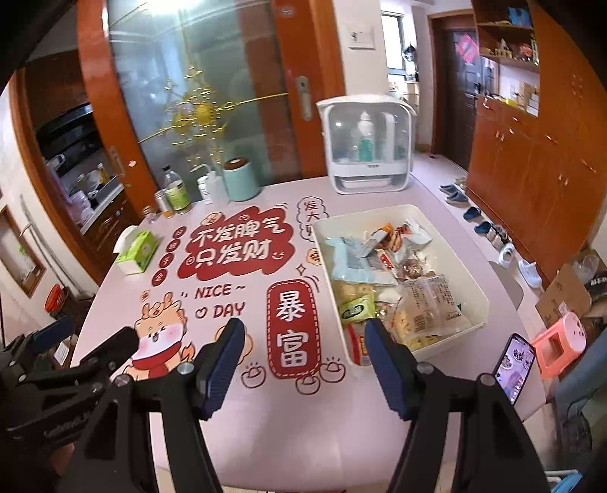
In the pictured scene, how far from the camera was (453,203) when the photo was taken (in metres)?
1.818

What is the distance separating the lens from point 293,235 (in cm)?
59.5

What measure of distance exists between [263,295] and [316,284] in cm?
11.2

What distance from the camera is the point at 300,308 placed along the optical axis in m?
0.436

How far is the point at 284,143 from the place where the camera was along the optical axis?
2.506 ft

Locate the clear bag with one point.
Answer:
(432, 307)

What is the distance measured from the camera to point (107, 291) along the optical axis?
55.3 centimetres

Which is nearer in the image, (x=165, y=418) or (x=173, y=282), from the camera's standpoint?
(x=165, y=418)

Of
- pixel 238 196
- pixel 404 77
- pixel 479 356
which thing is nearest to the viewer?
pixel 479 356

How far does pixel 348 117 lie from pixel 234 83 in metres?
0.408

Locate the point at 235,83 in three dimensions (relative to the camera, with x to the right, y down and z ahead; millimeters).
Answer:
(-232, -598, 587)

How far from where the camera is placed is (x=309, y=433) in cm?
27.2

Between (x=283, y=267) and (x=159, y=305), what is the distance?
0.328 metres

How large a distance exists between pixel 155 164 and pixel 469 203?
96.04 inches

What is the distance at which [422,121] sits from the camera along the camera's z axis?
99.20 inches

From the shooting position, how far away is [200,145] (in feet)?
2.373

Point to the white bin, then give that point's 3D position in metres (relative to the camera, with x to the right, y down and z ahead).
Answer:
(479, 303), at (0.290, 0.071, 0.297)

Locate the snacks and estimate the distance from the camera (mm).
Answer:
(382,281), 401 mm

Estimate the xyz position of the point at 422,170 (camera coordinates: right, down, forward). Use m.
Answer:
(1.411, -1.075, 2.358)
